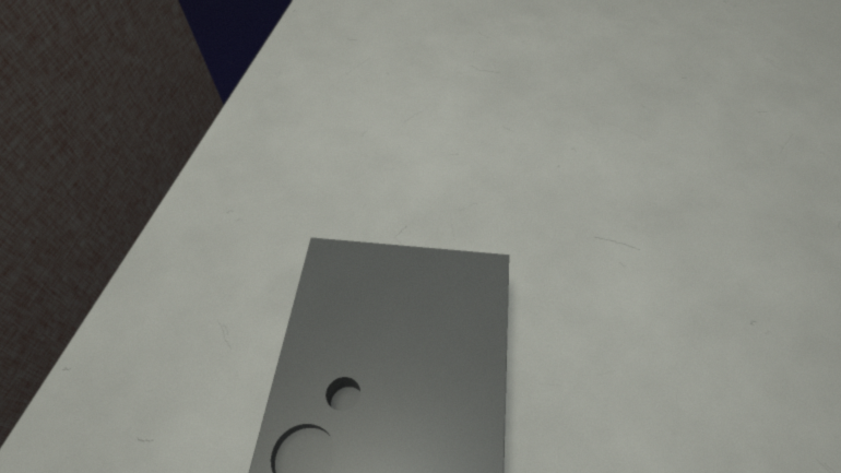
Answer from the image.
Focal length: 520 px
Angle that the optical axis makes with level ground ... 56°
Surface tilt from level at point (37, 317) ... 90°
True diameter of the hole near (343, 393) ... 16 mm
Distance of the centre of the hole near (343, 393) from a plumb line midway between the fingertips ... 70 mm
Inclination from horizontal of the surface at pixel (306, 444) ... 0°
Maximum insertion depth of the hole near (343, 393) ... 15 mm
